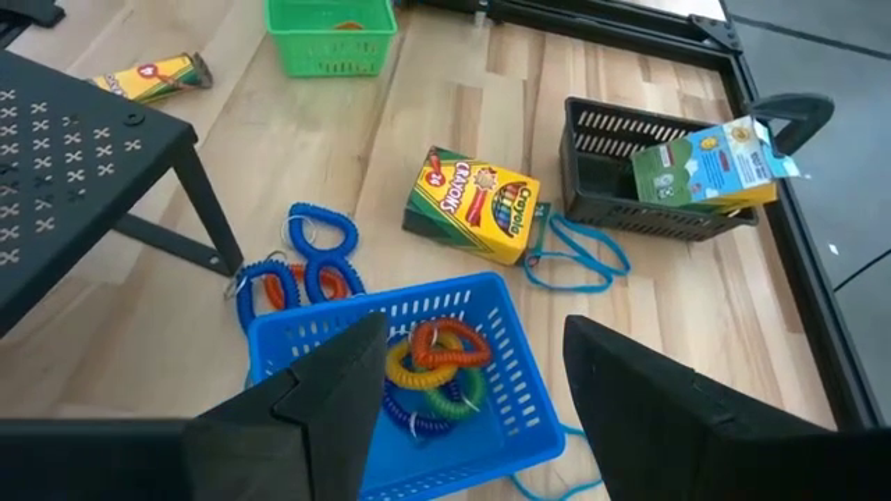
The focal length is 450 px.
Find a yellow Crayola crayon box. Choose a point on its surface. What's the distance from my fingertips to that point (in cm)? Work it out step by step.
Where the fingertips would meet: pixel (485, 330), depth ≈ 10.9 cm
Yellow Crayola crayon box: pixel (471, 199), depth ≈ 35.6 cm
Forward = object depth - fingertip depth = 35.6 - 10.9 = 24.7 cm
Right of the fingertips ≈ 1.3 cm
Down from the fingertips ≈ -6.1 cm
Straight-line distance = √(forward² + right² + down²) = √(24.7² + 1.3² + (-6.1)²) = 25.5 cm
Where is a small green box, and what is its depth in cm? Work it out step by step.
Location: (323, 50)
Opposite edges: (273, 38), (391, 38)
Size in pixels = 391 - 273 = 118 px
Actual size ≈ 10.3 cm
Distance = focal length · actual size / size in pixels = 450 · 10.3 / 118 = 39.3 cm
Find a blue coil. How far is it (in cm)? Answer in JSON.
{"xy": [270, 266], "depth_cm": 30.7}
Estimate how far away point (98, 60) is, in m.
0.405
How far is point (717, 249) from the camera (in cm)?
40.8
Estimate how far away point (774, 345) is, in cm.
36.4
